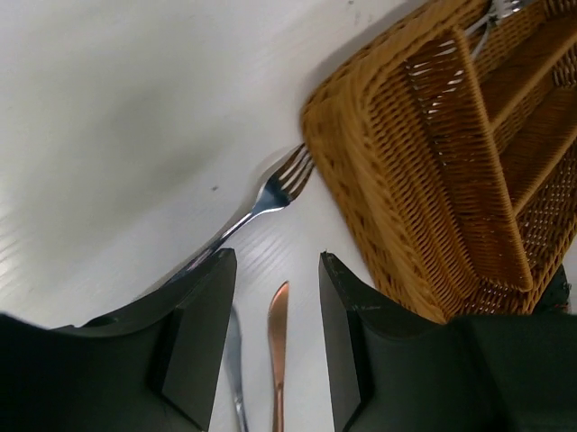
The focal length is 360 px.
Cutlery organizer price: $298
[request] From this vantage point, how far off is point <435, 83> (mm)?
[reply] 272mm or so.
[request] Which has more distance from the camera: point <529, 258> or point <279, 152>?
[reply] Probably point <529, 258>.
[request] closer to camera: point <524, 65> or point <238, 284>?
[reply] Point <238, 284>, by the look of it.
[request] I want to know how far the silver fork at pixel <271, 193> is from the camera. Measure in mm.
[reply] That's 233mm.
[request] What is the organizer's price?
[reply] $298
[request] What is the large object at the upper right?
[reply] A brown wicker basket
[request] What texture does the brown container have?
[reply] A woven texture
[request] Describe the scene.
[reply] A metal fork and two other slim utensils lie on a white surface, beside a brown woven basket with compartments. Another metal utensil sits in the basket near the top right. Two dark gripper fingers reach in from the bottom of the view.
